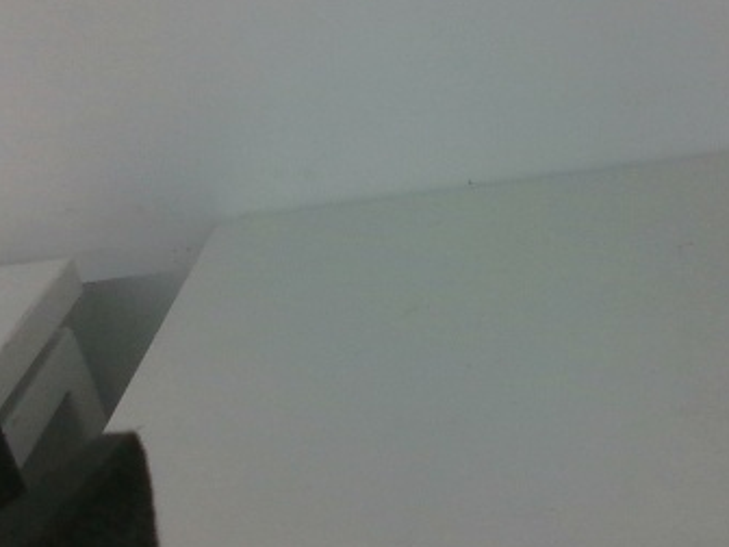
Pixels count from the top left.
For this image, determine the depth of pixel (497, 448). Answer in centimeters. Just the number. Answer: 40.5
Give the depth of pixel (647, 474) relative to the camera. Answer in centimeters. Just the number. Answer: 37.3
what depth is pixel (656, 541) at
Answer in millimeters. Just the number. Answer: 342
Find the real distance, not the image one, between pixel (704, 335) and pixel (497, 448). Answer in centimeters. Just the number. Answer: 11.9
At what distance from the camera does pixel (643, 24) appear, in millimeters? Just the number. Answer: 581
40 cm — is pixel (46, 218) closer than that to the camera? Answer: no
